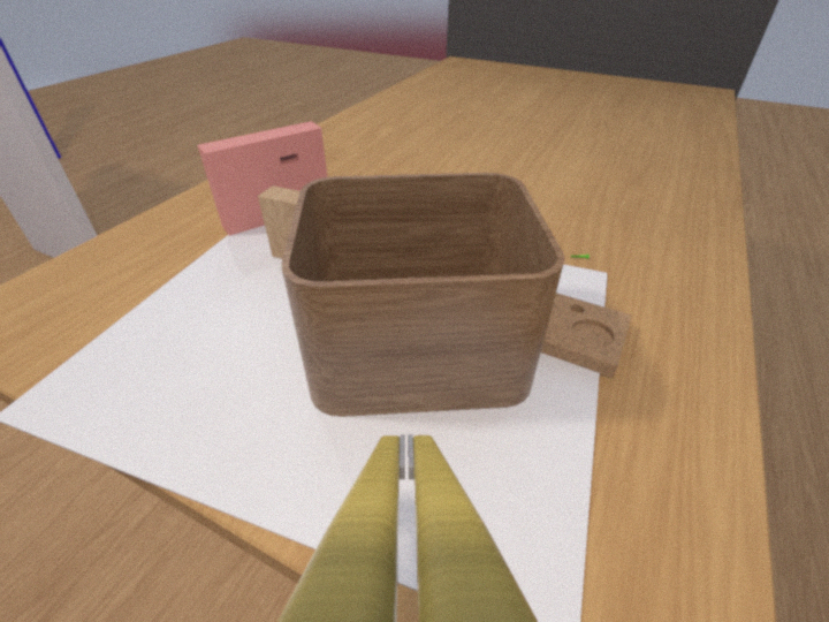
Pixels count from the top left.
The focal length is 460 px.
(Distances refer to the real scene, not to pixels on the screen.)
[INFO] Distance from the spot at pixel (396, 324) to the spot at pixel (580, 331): 0.192 m
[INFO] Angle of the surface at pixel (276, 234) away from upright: 0°
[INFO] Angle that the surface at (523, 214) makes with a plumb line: 0°
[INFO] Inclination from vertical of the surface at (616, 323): 90°
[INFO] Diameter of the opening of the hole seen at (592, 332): 0.035 m
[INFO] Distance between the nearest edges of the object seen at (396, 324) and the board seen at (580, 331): 0.005 m
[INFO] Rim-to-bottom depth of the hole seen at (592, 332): 0.005 m
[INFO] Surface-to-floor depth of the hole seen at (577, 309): 0.007 m
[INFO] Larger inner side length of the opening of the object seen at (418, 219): 0.165 m
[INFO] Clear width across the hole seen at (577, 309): 0.012 m
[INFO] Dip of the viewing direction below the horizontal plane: 41°
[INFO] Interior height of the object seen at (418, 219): 0.116 m
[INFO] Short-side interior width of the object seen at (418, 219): 0.137 m
